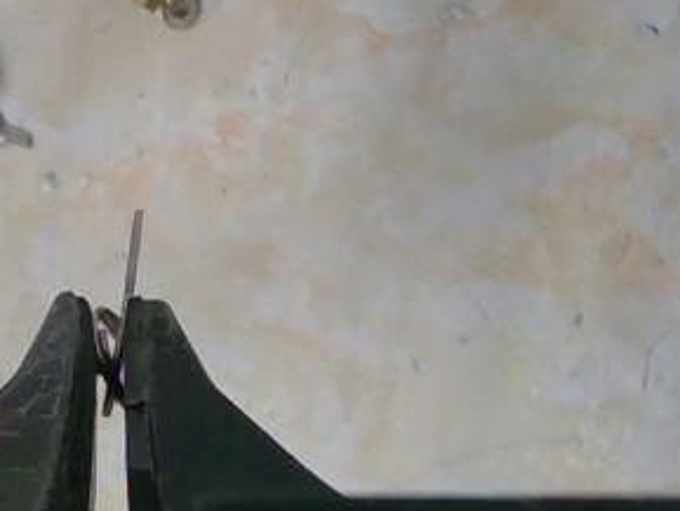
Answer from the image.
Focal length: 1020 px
Prompt: how about pixel (271,505), is it farther than 6 centimeters from the camera
Yes or no?
Response: no

Prompt: What is the distance between pixel (271,505) and pixel (335,385), measured point to point (cm)?
Response: 30.5 centimeters

Prompt: How far away does pixel (335,385) sit from the point where this was shot (cm)?
Response: 33.9 centimeters

Prompt: In terms of distance from the camera, does pixel (645,349) exceed pixel (31,8)? Yes or no?
Response: no

